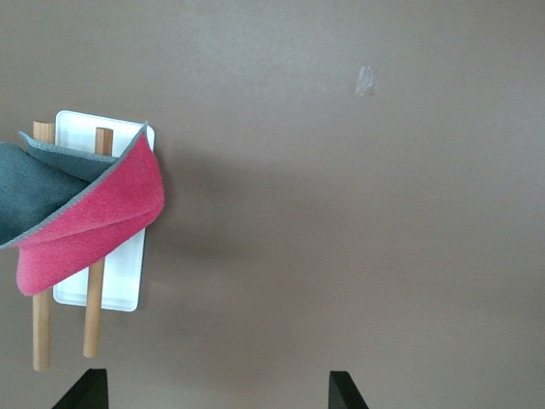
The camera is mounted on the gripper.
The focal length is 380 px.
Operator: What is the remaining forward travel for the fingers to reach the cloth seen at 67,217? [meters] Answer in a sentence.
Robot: For the fingertips to be even with the cloth seen at 67,217, the arm must advance 0.149 m.
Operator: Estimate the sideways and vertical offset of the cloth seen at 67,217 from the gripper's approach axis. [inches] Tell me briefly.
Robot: Move 5.3 in left and 2.6 in up.
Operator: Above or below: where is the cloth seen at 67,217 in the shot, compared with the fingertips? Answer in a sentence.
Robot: The cloth seen at 67,217 appears above the fingertips in the shot.
